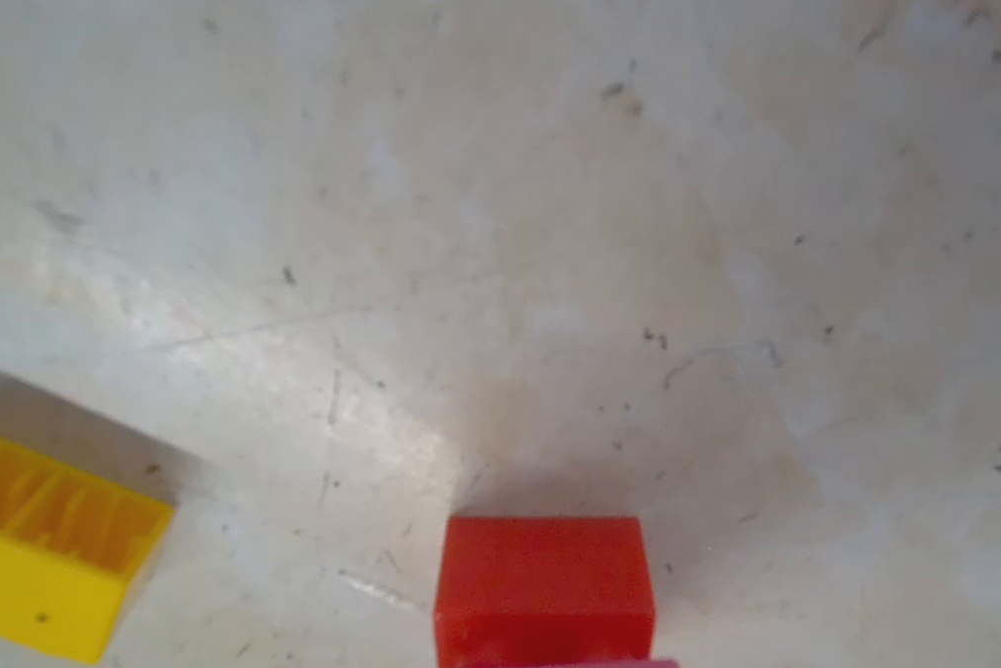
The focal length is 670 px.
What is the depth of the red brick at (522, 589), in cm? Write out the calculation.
Physical span ≈ 3.2 cm
Edges: (436, 596), (650, 580)
Span in pixels = √((650 - 436)² + (596 - 580)²) = 215 px
Depth = focal length · physical span / span in pixels = 670 · 3.2 / 215 = 10.0 cm
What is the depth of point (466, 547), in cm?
10.5
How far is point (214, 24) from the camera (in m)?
0.074
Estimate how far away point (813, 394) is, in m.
0.104
